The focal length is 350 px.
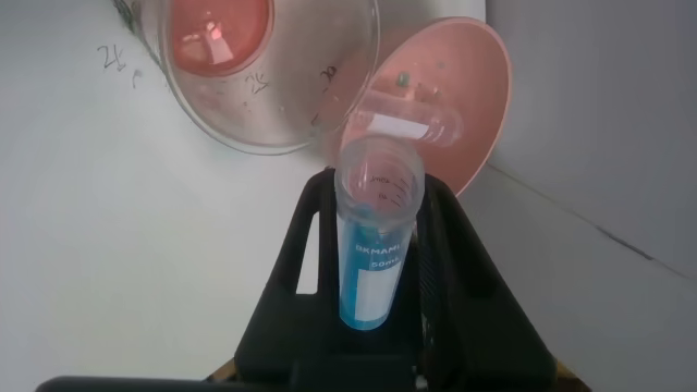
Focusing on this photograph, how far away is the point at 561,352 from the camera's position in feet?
1.57

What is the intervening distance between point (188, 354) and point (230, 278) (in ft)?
0.31

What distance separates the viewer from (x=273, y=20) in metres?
0.21

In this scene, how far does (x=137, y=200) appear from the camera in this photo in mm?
228

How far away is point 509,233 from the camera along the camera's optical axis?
1.652 feet

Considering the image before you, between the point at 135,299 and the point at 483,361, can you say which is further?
the point at 135,299

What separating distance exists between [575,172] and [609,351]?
0.26 meters

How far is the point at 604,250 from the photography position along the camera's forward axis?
36.6cm

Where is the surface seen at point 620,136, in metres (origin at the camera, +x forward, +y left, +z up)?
(0.277, -0.217, 0.050)

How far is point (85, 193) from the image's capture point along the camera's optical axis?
20.9 cm

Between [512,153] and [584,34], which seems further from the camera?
[512,153]

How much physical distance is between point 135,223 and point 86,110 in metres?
0.08

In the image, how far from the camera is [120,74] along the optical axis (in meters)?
0.19

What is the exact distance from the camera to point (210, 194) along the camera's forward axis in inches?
10.03

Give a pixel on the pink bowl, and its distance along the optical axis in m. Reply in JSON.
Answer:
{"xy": [468, 98], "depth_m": 0.283}

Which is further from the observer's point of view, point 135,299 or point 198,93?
point 135,299

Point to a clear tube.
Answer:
(408,115)

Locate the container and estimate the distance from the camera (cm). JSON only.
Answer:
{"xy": [261, 65], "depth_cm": 22.6}

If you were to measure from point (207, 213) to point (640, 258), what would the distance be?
0.39 meters

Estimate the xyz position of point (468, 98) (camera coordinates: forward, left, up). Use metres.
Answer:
(0.283, -0.099, 0.081)
